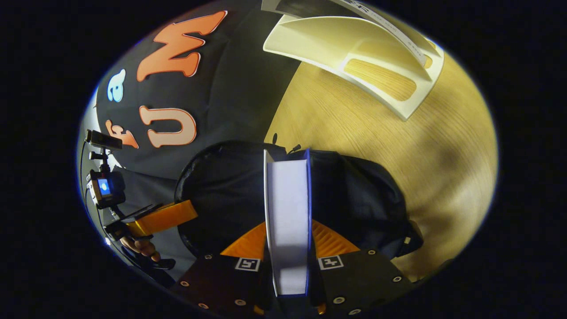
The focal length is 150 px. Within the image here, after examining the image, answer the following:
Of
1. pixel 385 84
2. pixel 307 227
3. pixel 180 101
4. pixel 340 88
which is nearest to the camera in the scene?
pixel 307 227

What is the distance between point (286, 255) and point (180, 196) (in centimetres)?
13.2

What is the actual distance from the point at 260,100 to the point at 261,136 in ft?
0.899

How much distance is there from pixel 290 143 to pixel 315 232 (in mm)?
382

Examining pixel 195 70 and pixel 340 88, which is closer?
pixel 340 88

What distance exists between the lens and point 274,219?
107mm

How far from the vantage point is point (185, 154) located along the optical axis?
73.9cm

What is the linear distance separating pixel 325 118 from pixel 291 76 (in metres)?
0.367

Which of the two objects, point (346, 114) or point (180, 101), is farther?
point (180, 101)

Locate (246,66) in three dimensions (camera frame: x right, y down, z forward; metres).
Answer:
(-0.143, -0.415, 0.402)

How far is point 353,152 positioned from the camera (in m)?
0.222

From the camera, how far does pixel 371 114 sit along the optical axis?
0.184 metres

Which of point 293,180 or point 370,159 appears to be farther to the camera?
point 370,159

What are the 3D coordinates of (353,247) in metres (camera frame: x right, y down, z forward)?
(0.050, 0.069, 0.078)

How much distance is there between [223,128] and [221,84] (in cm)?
27.2

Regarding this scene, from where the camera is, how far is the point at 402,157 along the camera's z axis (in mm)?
137

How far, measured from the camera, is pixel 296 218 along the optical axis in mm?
106

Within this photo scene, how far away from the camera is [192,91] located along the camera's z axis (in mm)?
418

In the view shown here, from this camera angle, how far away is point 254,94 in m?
0.535

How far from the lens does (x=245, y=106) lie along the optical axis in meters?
0.579

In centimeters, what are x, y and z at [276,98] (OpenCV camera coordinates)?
(-3.9, -33.9, 58.8)

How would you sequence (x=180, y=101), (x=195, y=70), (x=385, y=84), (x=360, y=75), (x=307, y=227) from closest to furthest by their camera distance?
1. (x=307, y=227)
2. (x=385, y=84)
3. (x=360, y=75)
4. (x=195, y=70)
5. (x=180, y=101)

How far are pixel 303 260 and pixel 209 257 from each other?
77mm
